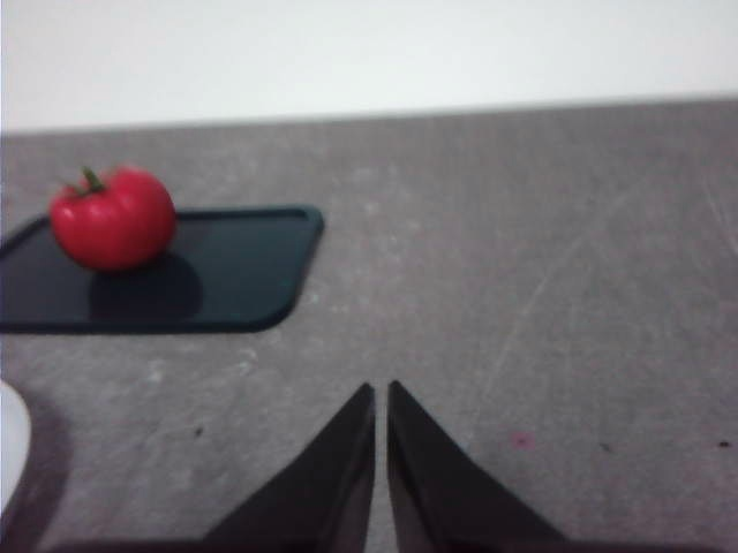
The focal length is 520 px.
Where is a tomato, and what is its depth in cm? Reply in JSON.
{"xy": [112, 218], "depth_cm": 35.0}
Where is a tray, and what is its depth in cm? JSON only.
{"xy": [231, 277], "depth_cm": 37.4}
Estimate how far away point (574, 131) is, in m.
0.584
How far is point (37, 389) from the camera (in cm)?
29.8
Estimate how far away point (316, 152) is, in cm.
58.4
